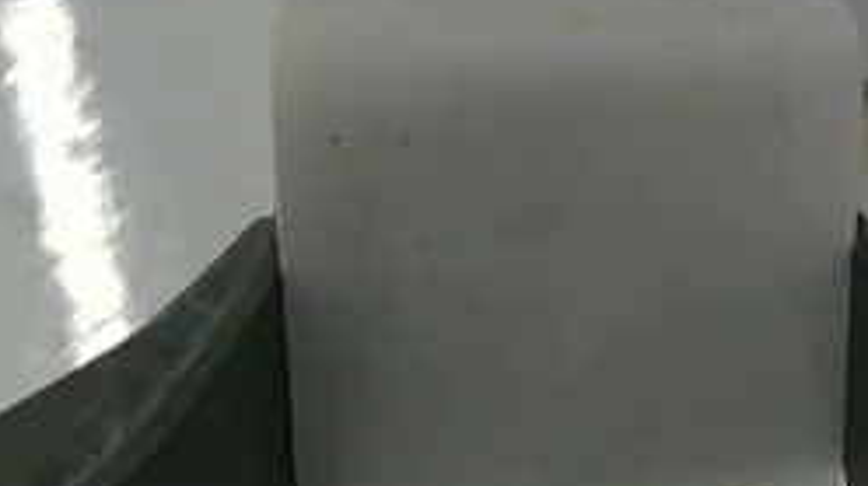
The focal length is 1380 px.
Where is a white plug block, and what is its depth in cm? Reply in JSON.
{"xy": [572, 187], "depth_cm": 12.9}
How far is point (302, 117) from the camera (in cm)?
12.5
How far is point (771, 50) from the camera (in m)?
0.131
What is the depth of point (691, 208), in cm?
13.1
